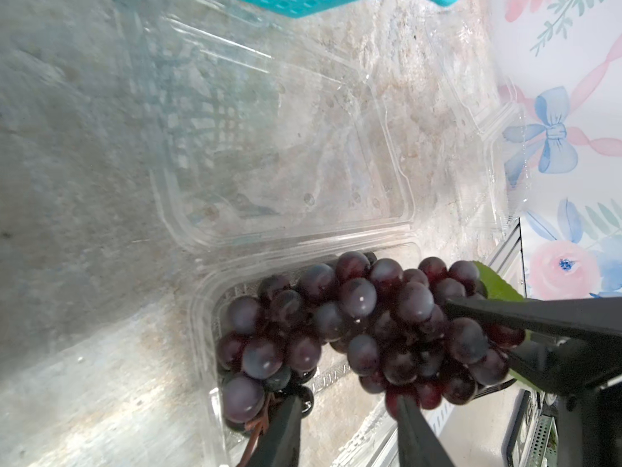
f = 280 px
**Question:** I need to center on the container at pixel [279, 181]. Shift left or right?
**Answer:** left

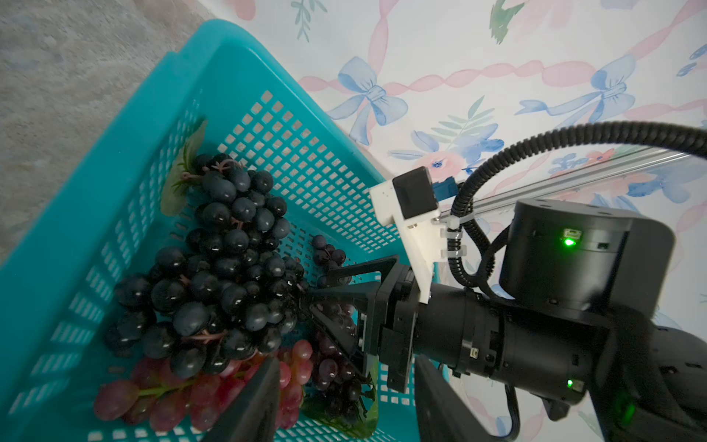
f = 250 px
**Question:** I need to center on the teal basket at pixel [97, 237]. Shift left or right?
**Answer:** left

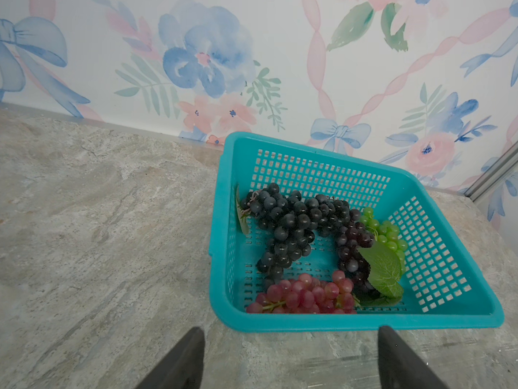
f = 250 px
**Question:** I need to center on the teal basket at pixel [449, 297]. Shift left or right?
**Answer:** right

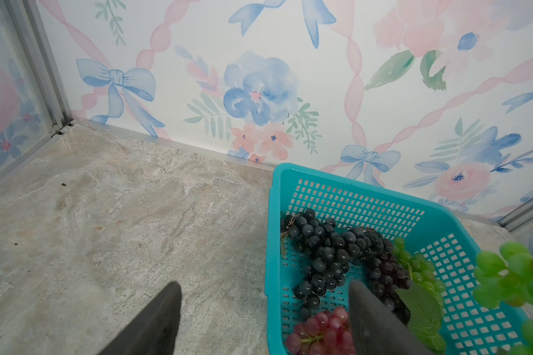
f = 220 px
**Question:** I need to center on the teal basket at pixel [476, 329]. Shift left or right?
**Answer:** right

